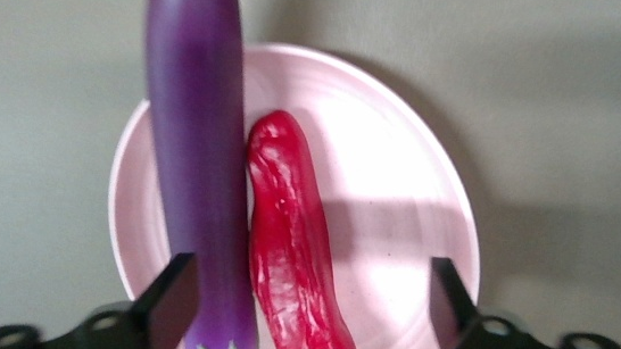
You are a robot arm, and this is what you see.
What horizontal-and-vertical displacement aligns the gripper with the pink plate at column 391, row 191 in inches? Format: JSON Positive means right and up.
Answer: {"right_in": 1.4, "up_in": 0.9}
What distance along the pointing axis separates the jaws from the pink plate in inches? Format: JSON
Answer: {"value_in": 1.9}
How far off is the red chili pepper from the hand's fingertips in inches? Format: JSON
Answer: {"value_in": 1.6}
